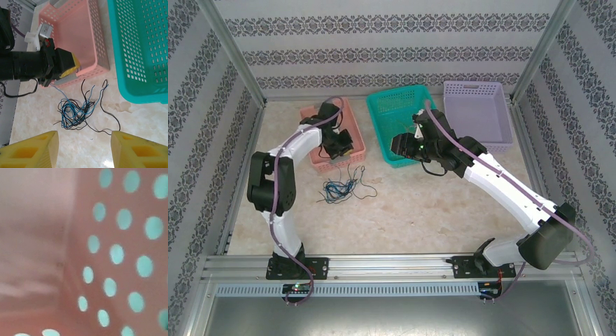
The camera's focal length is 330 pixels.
(1) Distance of the point at (63, 230) from the lens?
Solution: 16.6 centimeters
(2) Distance of the point at (11, 226) from the lens?
Solution: 15.0 centimeters
(3) Distance of the point at (150, 207) from the lens?
Solution: 12.9 centimeters
(4) Distance of the point at (137, 238) from the lens?
Solution: 13.3 centimeters
(5) Distance of the point at (130, 224) from the lens?
Solution: 13.6 centimeters
(6) Distance of the point at (166, 275) from the lens?
Solution: 12.1 centimeters
(7) The point at (114, 192) is how far from the camera?
Solution: 14.4 centimeters
(8) Calculate the distance from the point at (63, 230) to the point at (166, 275).
Solution: 6.3 centimeters
